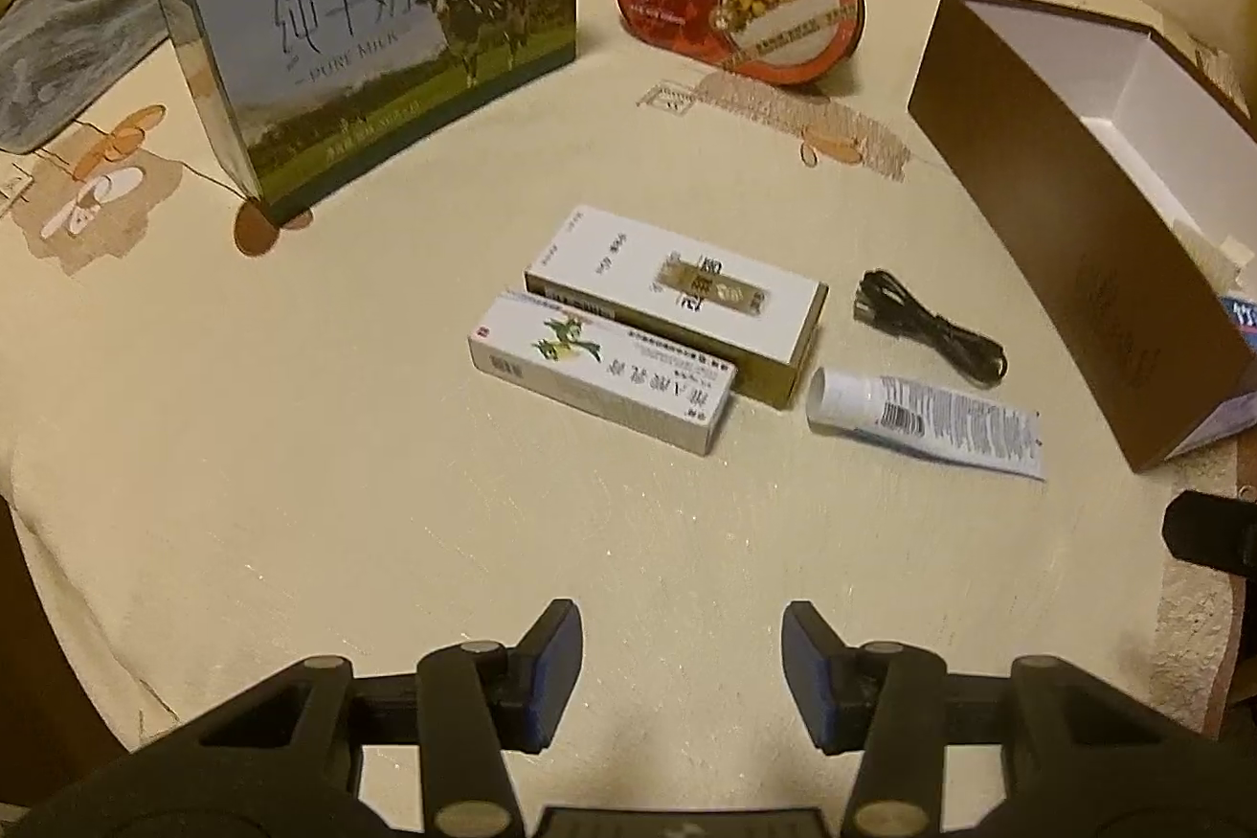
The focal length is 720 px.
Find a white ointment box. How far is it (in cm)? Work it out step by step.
Pixel: (605, 375)
Endpoints: (583, 411), (616, 323)
Size in the image = √((616 − 583)² + (411 − 323)²) = 94 px
Real size ≈ 4.6 cm
Depth = focal length × real size / size in the image = 720 × 4.6 / 94 = 35.2 cm
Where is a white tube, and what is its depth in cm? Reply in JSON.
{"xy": [931, 414], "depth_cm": 35.3}
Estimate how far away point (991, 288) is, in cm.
42.4
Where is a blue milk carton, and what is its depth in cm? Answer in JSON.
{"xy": [370, 16], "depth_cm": 35.0}
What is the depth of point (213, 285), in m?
0.378
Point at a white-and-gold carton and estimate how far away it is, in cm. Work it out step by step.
Pixel: (677, 299)
Endpoints: (545, 249), (811, 349)
Size in the image = √((811 − 545)² + (349 − 249)²) = 284 px
Real size ≈ 14.5 cm
Depth = focal length × real size / size in the image = 720 × 14.5 / 284 = 36.8 cm
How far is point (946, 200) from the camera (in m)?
0.464
